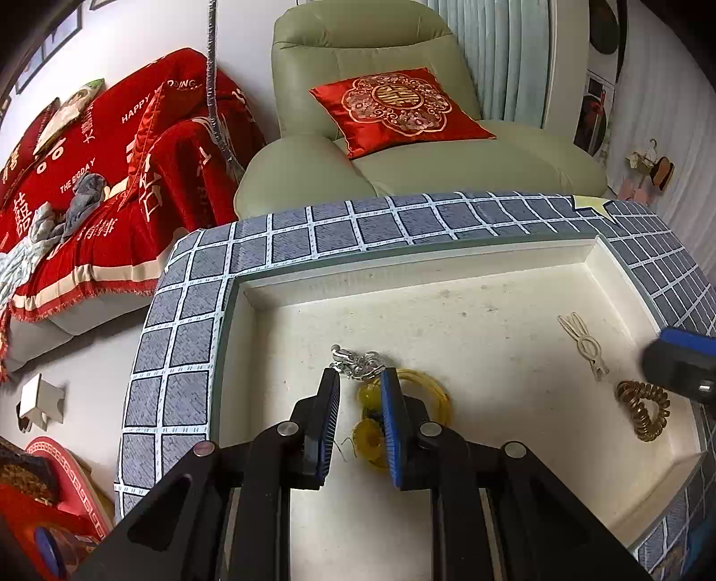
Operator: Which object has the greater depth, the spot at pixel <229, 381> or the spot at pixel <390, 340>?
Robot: The spot at pixel <390, 340>.
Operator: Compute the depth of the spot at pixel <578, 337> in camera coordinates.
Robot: 14.7 cm.
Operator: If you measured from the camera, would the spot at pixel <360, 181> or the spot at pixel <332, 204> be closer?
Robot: The spot at pixel <332, 204>.
